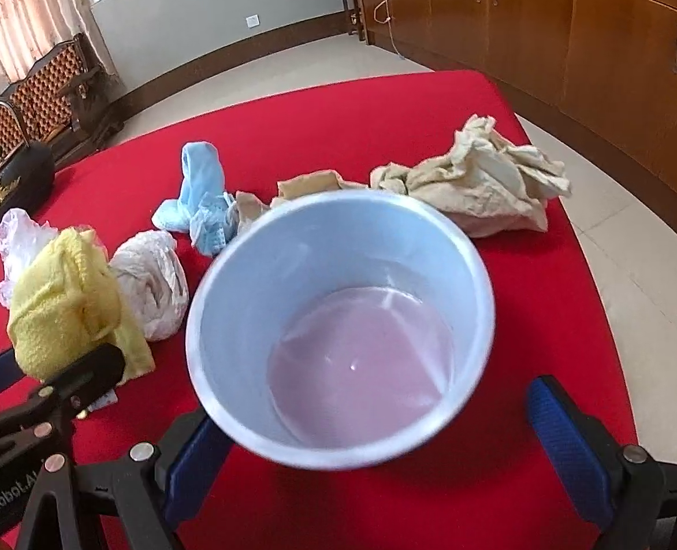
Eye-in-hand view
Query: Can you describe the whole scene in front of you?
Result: A light blue, round open container sits on a table with a red covering, with crumpled yellow, white, blue and beige soft items around it. Dark gripper parts with blue pads show at the lower edges. Behind the table are a pale tiled floor, brown wooden panels and a wooden seat by a curtain.
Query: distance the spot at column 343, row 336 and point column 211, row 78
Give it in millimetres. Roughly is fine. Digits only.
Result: 2655
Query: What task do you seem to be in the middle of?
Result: I seem to be handling crumpled cloths and other soft items around a container on a table.
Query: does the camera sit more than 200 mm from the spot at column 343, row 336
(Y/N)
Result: N
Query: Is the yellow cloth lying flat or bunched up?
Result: The yellow cloth is bunched up.
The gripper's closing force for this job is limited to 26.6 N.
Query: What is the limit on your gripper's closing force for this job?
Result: My gripper's closing force is limited to 26.6 N.
